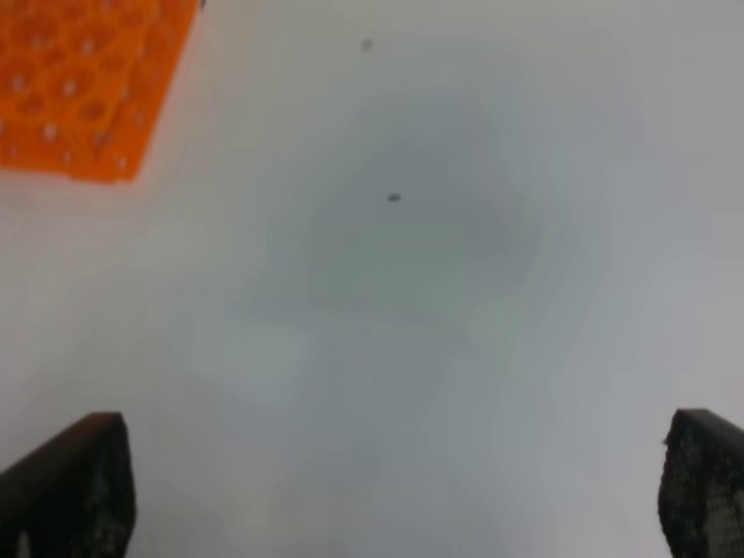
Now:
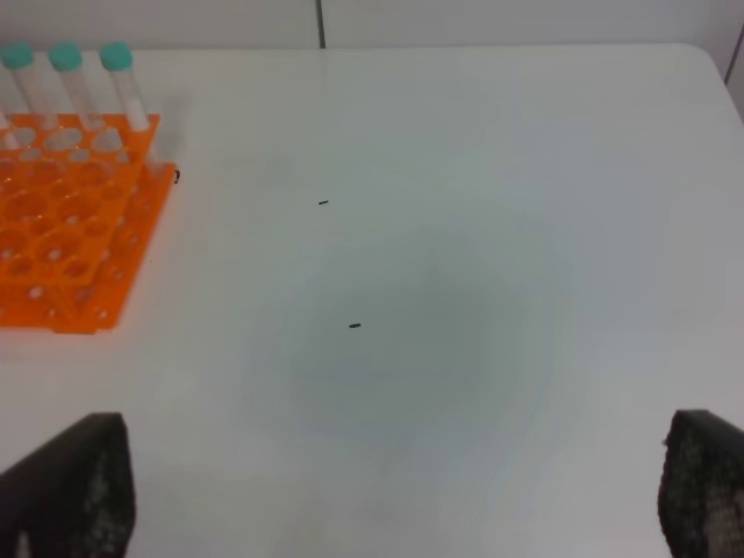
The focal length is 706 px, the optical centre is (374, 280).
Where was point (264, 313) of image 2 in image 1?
[298, 173]
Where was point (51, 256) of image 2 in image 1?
[66, 89]
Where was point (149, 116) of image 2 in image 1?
out of view
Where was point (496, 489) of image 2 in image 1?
[536, 386]
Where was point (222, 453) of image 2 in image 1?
[249, 324]
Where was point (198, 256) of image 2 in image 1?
[226, 100]
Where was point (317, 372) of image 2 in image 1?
[353, 244]
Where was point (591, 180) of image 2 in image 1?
[680, 40]
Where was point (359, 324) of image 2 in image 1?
[398, 196]
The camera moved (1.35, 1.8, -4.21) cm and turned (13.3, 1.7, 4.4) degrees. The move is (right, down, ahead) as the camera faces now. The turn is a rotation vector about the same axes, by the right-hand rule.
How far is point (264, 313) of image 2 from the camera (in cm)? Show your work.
In image 1: (298, 173)
Lens distortion: small
Corrected for the turn = (298, 173) rotated by (-13.3, -1.7, -4.4) degrees = (276, 345)
Shift in y = 345 - 313 = 32 px
Pixels from centre = 345 - 280 = 65 px
Depth = (focal length * move down - pixels from centre * move ahead) / shift = (706 * 1.8 - 65 * (-4.21)) / 32 = (1270.8 - (-273.65)) / 32 = 1544.45 / 32 = 48.3 cm
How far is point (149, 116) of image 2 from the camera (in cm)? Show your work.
In image 1: out of view, so can't triangulate
Estimated depth: about 54.6 cm
